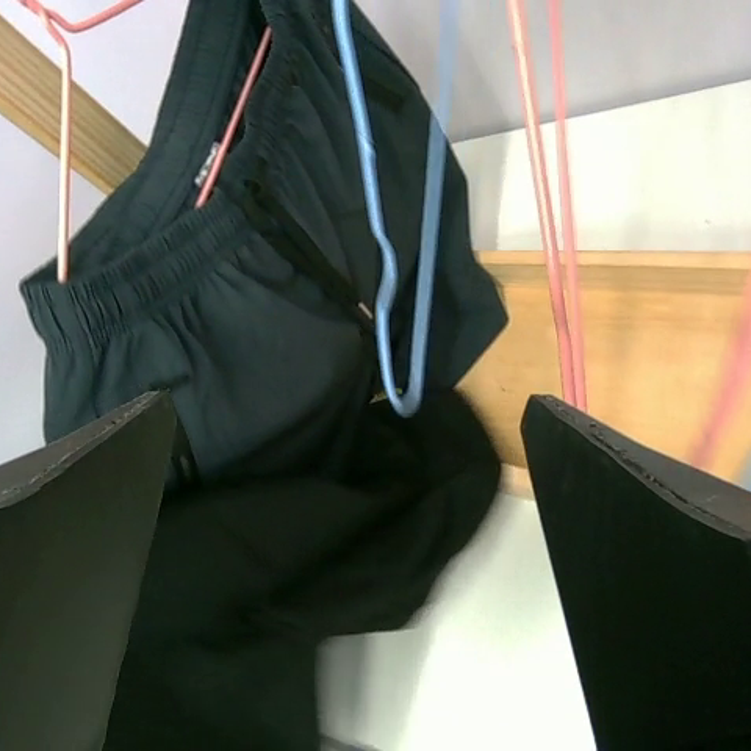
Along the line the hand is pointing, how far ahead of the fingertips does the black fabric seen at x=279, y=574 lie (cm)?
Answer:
7.7 centimeters
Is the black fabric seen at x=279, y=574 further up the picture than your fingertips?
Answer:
no
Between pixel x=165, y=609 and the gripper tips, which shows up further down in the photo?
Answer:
pixel x=165, y=609
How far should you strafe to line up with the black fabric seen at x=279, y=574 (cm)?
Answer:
4.8 centimeters left
